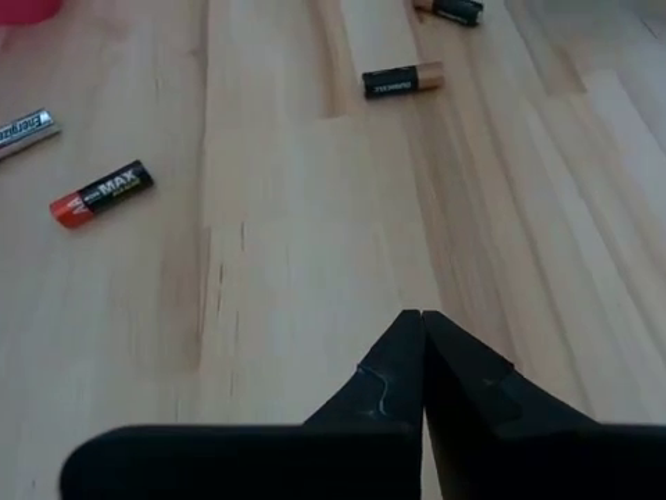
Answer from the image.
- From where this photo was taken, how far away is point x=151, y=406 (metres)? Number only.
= 0.197
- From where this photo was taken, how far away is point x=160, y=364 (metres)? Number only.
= 0.206
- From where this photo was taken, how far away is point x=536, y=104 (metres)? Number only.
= 0.258
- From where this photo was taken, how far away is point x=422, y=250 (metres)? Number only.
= 0.220
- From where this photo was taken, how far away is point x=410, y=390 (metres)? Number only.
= 0.065
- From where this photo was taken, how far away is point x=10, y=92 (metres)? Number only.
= 0.302
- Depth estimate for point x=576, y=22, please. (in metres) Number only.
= 0.291
